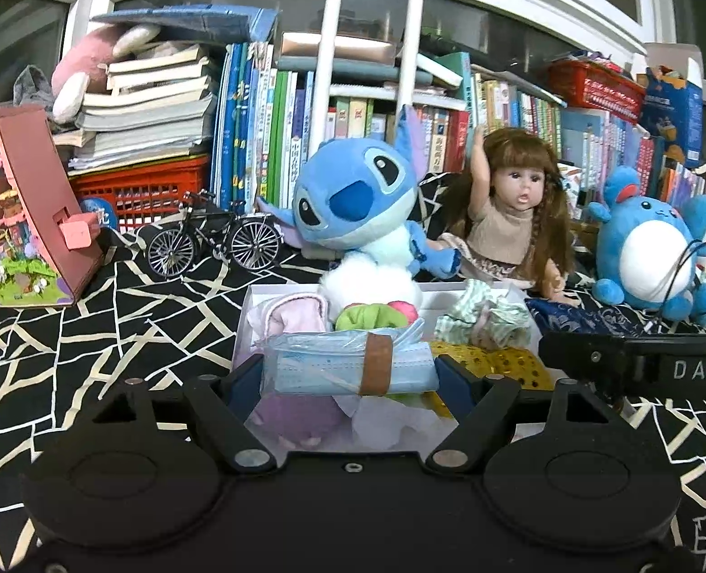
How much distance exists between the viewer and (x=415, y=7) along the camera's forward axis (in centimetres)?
33.7

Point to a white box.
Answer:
(259, 293)

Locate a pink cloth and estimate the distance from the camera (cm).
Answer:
(289, 317), 25.5 cm

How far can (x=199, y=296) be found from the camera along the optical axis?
35.3 centimetres

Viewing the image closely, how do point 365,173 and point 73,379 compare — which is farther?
point 365,173

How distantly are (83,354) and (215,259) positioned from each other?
23.3 cm

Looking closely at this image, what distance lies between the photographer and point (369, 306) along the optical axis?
270mm

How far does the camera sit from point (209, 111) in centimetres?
36.0

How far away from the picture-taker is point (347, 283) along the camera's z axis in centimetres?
30.0

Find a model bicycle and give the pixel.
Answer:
(214, 237)

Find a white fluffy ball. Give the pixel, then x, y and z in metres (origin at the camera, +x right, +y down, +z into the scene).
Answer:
(369, 276), at (0.014, -0.009, 0.298)

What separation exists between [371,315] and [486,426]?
19.3 cm

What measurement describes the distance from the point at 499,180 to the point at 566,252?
0.448 feet

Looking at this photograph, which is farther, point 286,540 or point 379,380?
point 379,380

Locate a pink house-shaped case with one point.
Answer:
(42,211)

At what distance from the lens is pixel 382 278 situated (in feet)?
0.97

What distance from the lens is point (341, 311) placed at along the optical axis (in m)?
0.28

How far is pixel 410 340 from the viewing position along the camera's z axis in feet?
0.50

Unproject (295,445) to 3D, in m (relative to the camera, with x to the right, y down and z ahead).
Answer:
(-0.036, 0.099, 0.192)

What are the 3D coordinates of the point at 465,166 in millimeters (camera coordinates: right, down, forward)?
(151, -160, 414)

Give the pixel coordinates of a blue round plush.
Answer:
(650, 251)

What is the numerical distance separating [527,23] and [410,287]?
706 mm

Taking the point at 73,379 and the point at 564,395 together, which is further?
the point at 73,379
